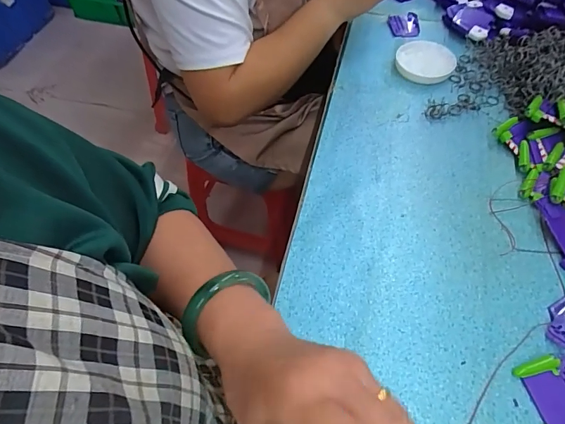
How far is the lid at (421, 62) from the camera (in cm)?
61.7
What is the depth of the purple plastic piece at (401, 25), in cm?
69.3
